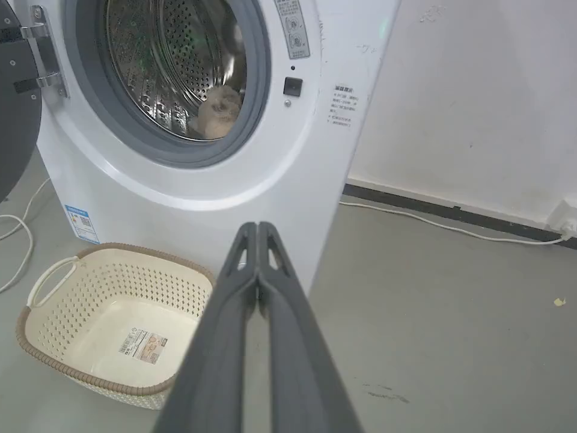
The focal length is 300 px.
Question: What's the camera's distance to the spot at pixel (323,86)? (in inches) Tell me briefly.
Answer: Approximately 13.9 in.

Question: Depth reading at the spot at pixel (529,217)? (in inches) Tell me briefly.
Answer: Roughly 38.4 in.

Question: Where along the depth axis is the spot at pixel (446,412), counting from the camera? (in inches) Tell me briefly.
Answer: Estimated at 22.2 in.

